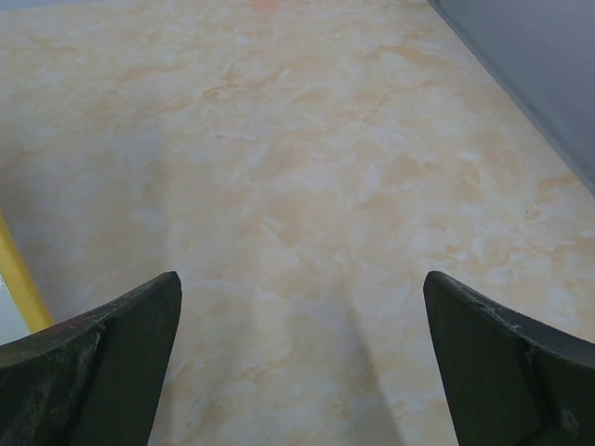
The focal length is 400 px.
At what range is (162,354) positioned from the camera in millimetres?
126

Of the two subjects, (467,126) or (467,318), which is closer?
(467,318)

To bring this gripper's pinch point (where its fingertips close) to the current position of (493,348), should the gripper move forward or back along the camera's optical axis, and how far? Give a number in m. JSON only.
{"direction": "back", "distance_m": 0.058}

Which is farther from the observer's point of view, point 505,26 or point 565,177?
point 505,26

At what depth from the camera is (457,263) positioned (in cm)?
23.8

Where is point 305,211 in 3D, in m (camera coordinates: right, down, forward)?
(0.005, -0.007, 0.262)

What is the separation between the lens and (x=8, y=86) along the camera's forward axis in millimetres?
336

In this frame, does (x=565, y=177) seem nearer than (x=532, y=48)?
Yes

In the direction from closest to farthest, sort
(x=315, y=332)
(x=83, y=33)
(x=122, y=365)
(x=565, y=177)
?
(x=122, y=365), (x=315, y=332), (x=565, y=177), (x=83, y=33)

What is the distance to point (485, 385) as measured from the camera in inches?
3.73

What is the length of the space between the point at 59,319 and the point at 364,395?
0.548 ft

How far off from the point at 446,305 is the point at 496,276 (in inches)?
5.14

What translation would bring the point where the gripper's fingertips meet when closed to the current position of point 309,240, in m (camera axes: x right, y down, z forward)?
(0.005, -0.011, 0.100)

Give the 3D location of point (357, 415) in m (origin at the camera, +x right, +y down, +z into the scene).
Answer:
(0.029, 0.093, 0.191)

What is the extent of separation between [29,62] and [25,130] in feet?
0.288

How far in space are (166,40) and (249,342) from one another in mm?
298

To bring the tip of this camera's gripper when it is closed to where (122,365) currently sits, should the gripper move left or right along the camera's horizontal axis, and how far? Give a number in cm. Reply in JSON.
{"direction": "left", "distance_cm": 4.6}

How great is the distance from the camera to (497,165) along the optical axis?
11.15 inches

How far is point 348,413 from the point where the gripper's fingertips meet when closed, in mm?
85

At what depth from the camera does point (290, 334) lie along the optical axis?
0.704 ft

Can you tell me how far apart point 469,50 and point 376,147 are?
0.161 meters

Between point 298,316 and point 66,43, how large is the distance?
1.100ft

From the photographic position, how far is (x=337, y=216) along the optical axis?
25.9 centimetres

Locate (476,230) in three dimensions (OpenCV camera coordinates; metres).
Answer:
(0.114, 0.005, 0.251)

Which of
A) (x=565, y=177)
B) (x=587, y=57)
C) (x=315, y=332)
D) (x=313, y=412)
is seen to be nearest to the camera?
(x=313, y=412)

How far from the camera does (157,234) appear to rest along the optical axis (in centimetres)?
25.2

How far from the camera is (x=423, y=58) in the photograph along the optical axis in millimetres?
359
